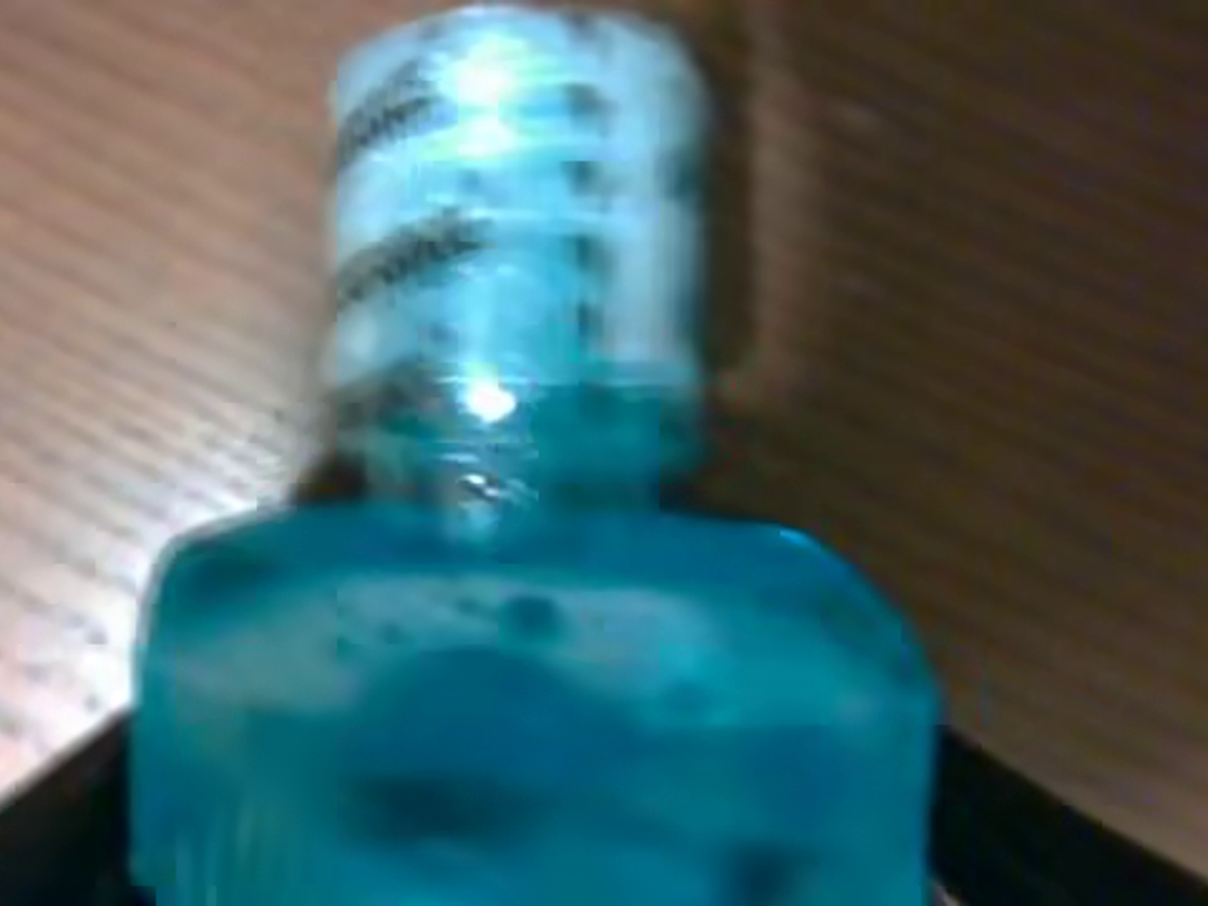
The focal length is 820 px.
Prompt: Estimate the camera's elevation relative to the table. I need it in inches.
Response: around 3.7 inches

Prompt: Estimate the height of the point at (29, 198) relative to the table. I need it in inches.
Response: around 0.0 inches

